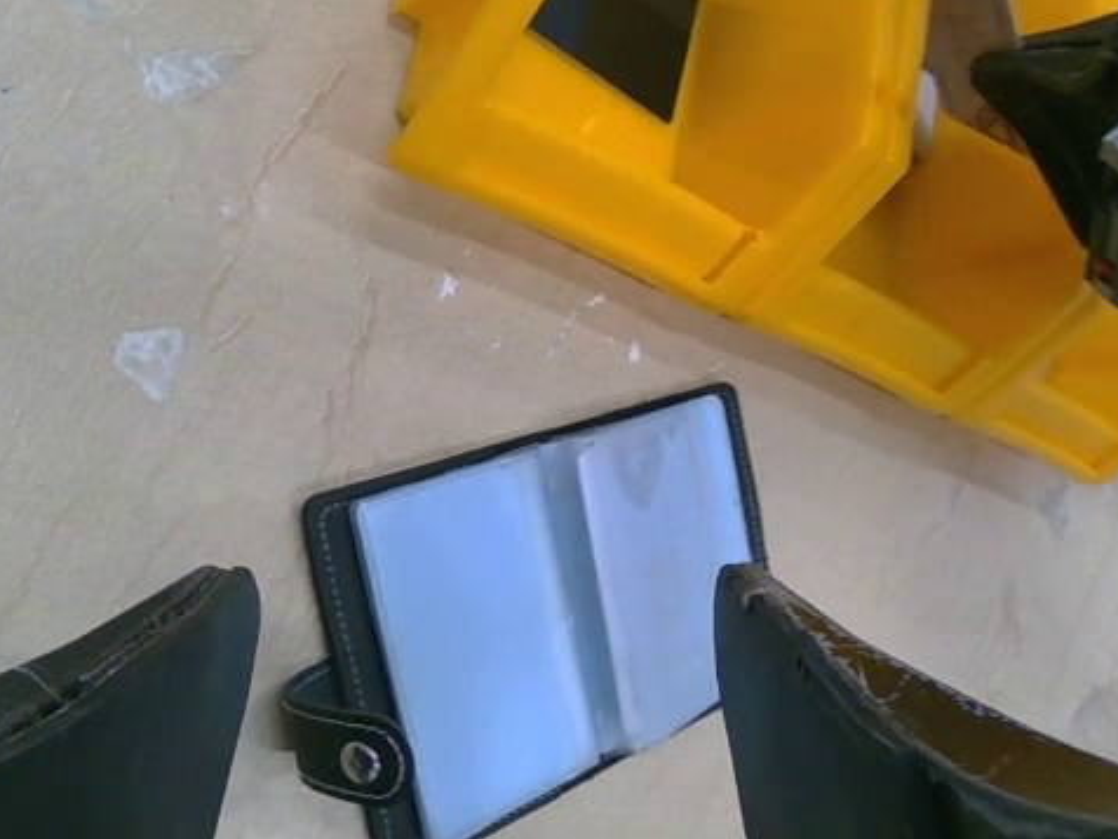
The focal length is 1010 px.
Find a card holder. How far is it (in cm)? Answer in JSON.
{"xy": [515, 562], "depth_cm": 28.3}
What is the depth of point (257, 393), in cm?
25.1
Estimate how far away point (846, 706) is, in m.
0.090
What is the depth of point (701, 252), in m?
0.290
